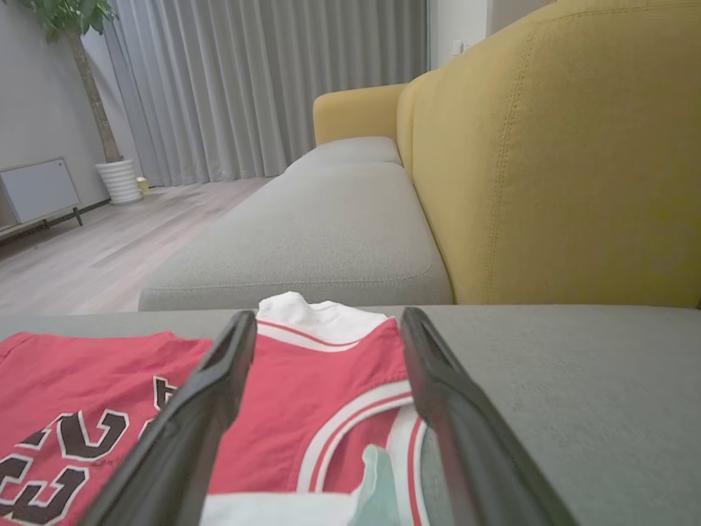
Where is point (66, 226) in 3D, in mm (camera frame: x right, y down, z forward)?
(-2202, -288, 2628)

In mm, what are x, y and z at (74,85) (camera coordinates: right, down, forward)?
(-2392, -1549, 2995)

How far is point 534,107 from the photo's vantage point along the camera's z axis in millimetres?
426

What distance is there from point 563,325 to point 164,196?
367.0 centimetres

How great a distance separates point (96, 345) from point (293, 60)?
12.094ft

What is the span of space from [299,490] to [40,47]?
3.914 m

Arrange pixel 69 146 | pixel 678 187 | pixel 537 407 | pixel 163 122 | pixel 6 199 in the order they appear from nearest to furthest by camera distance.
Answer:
pixel 537 407 < pixel 678 187 < pixel 6 199 < pixel 69 146 < pixel 163 122

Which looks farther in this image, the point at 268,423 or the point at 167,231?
the point at 167,231

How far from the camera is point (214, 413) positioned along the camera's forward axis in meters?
0.075

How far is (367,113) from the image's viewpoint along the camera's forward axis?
2.709 meters

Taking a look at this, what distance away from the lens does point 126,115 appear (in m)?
3.654

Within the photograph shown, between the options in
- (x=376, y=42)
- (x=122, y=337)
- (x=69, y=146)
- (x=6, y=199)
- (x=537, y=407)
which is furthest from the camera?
(x=376, y=42)

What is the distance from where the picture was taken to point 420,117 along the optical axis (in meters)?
1.197

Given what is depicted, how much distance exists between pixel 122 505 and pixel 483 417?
0.213ft

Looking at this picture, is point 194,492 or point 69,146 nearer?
point 194,492

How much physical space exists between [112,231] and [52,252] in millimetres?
383

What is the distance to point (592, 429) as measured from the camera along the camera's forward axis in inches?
9.13

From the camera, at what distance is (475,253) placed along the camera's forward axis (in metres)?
0.533

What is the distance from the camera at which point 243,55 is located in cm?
343.3

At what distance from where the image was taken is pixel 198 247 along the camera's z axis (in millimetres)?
713

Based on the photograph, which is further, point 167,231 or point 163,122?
point 163,122

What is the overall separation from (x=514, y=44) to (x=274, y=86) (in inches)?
139.34

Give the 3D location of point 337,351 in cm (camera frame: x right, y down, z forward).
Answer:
(-1.1, 7.7, 30.7)
